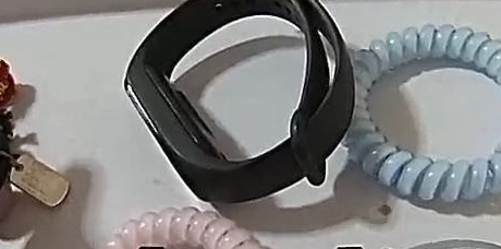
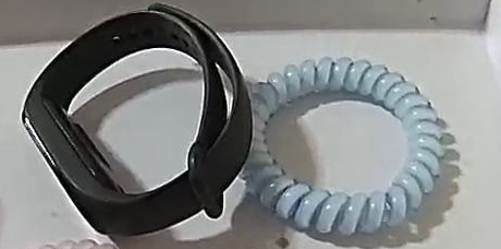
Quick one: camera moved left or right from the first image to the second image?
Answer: right
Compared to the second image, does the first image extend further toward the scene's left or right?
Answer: left
